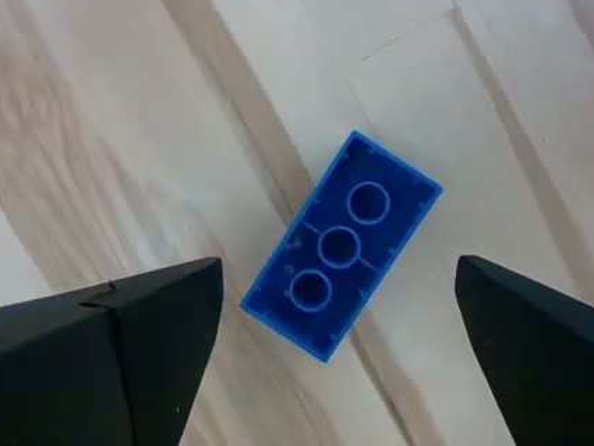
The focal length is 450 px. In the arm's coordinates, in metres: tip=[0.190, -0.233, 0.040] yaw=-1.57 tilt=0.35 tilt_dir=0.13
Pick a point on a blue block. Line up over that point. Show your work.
Blue block: at (345, 245)
Where the gripper would land: (337, 262)
Gap right in the picture: about 0.002 m
Gap up in the picture: about 0.005 m
Picture right, in the arm's axes = (cos(yaw), sin(yaw)) = (cos(-1.57), sin(-1.57)) = (0.001, -1.000)
Picture up, in the arm's axes = (-sin(yaw), cos(yaw)) = (1.000, 0.001)
Move = gap right * picture right + gap up * picture up = 0.002 * (0.001, -1.000) + 0.005 * (1.000, 0.001) = (0.005, -0.002) m
Goal = tip + move = (0.190, -0.233) + (0.005, -0.002) = (0.195, -0.235) m
Length of the move = sqrt(0.005^2 + (-0.002)^2) = 0.005 m
Lined up to begin with (within 0.02 m)? 0.005 < 0.02, so yes
